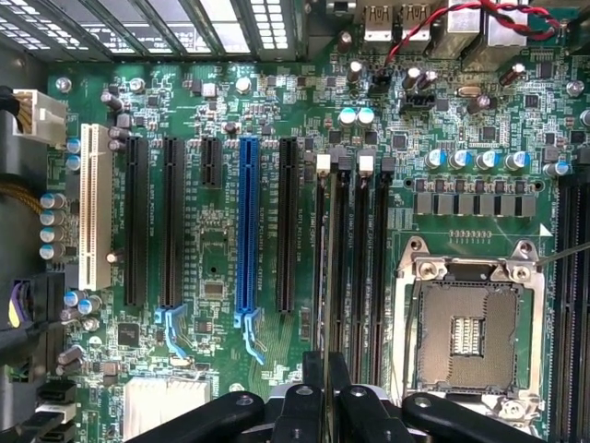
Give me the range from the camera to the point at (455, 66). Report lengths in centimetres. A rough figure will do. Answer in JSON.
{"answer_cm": 19}
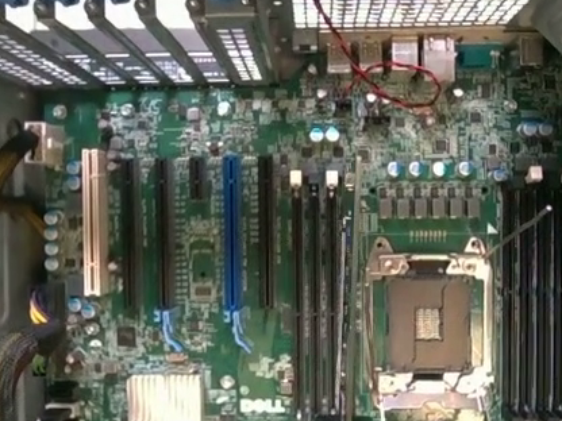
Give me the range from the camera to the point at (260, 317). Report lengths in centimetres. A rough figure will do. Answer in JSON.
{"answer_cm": 32}
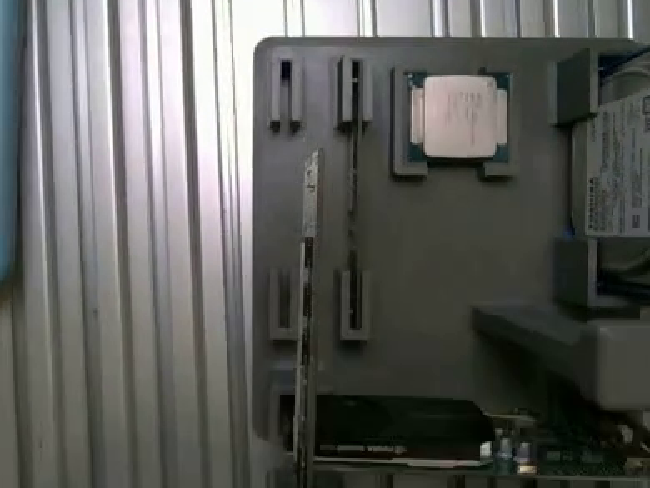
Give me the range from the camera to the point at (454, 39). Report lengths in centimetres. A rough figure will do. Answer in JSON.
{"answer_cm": 36}
